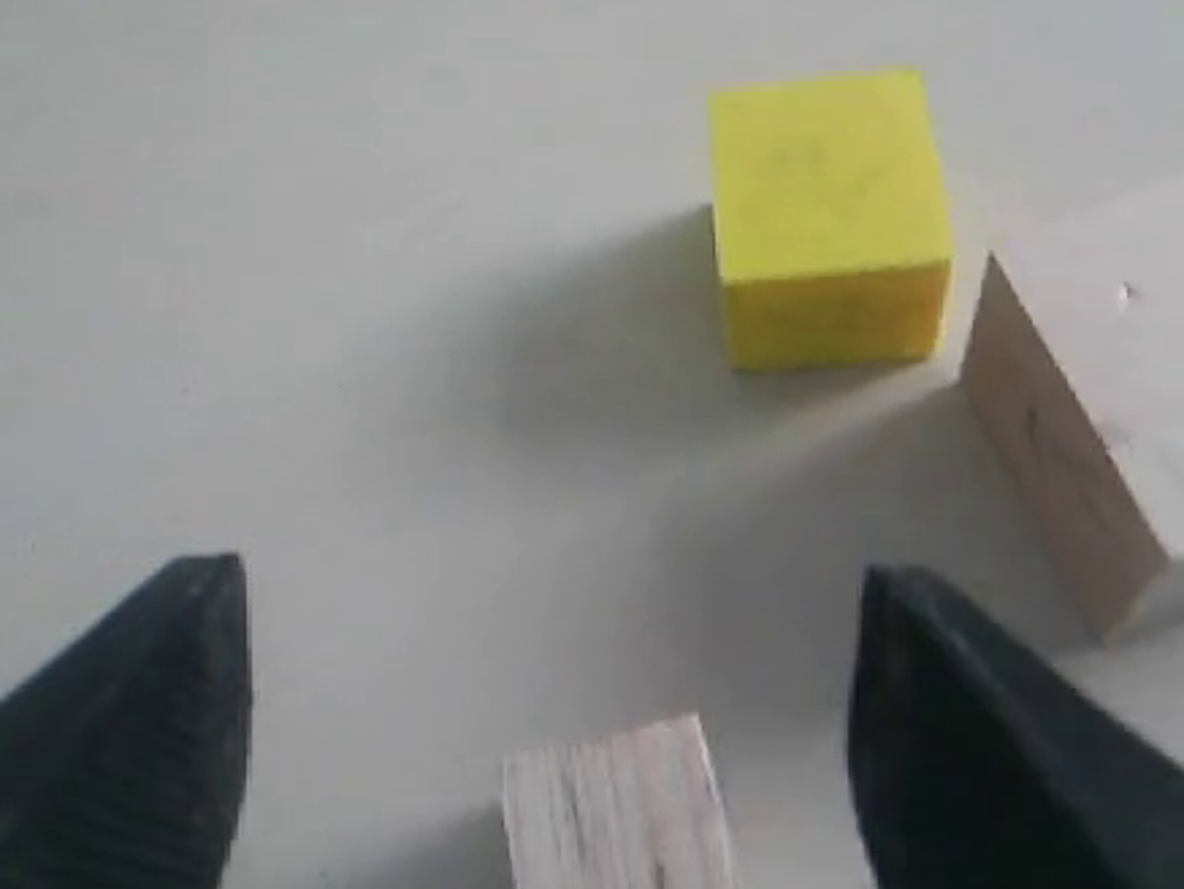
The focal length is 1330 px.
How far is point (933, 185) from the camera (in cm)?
35.1
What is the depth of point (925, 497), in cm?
37.6
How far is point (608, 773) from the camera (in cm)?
31.1
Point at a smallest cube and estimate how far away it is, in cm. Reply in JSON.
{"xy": [619, 836], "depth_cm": 30.4}
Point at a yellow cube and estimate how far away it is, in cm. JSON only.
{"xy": [830, 185], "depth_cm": 35.7}
